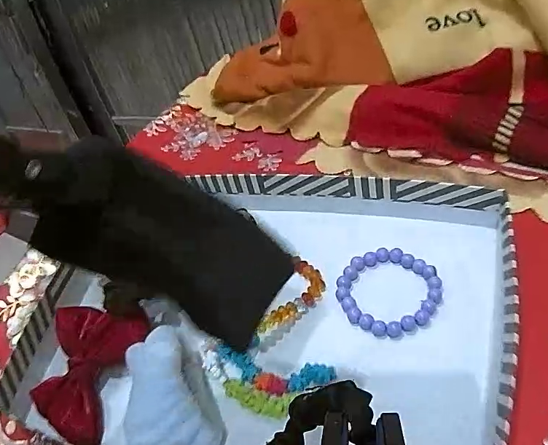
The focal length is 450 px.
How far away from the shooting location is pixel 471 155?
35.6 centimetres

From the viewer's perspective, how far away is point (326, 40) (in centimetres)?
44.7

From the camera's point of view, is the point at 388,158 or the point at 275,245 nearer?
the point at 275,245

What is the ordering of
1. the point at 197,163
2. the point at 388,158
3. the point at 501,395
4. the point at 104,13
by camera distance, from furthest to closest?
the point at 104,13 → the point at 197,163 → the point at 388,158 → the point at 501,395

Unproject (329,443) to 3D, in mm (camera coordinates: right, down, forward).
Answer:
(12, 53, 98)

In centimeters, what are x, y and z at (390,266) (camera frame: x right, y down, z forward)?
(7.8, 2.9, 29.4)

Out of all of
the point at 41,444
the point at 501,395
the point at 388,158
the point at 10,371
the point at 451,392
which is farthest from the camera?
the point at 388,158

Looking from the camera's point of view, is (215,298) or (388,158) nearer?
(215,298)

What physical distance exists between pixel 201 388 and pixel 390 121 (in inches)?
10.74

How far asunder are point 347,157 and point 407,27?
158mm

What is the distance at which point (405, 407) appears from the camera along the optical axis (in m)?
0.222

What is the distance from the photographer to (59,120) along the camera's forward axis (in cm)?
119.1

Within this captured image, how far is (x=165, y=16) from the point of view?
835 millimetres

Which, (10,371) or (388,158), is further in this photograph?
(388,158)

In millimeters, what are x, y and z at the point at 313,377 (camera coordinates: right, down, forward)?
(21, 87, 241)

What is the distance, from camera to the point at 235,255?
17.5 centimetres

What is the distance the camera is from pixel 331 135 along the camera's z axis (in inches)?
16.21

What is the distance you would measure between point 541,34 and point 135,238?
1.230 feet

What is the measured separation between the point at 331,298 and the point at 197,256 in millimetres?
140

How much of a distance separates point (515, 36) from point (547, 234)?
7.98 inches

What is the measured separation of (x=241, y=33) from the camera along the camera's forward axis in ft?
2.555

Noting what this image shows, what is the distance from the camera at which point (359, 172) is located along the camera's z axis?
1.221 feet

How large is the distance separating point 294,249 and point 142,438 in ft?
0.558
